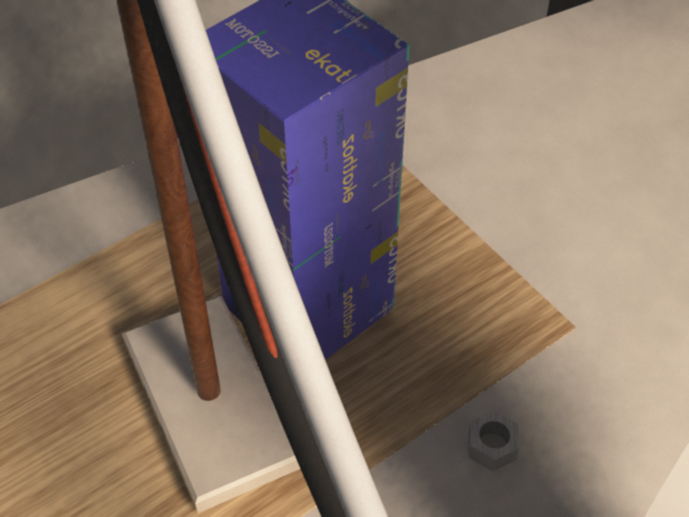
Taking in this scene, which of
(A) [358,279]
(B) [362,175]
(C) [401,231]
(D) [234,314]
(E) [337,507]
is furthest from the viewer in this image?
(C) [401,231]

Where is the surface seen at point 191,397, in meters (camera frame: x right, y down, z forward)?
(-0.083, 0.076, 0.589)

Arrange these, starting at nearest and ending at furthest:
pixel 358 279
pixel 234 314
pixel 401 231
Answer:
pixel 358 279 < pixel 234 314 < pixel 401 231

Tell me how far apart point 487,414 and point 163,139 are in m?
0.25

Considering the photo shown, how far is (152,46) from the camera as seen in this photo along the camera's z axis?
0.35 meters

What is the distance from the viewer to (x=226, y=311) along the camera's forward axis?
625 mm

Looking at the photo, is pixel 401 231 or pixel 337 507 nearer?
pixel 337 507

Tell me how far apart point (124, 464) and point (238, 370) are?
3.10 inches

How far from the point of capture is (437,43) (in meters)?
1.23

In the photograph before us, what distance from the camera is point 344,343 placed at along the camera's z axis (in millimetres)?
626

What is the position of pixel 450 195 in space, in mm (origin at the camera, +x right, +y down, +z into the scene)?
(68, -41, 701)

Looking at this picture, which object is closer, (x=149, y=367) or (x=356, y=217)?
(x=356, y=217)

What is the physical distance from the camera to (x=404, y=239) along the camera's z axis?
677 millimetres

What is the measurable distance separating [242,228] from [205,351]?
9.18 inches

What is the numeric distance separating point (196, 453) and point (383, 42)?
0.774 ft

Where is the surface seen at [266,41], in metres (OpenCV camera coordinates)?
(-0.035, -0.097, 0.485)

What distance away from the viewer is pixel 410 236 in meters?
0.68

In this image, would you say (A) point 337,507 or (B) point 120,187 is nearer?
(A) point 337,507

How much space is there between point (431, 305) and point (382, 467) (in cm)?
11.1

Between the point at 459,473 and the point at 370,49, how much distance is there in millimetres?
235

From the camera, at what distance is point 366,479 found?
0.33 meters

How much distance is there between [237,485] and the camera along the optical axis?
559mm

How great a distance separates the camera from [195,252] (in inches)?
19.42
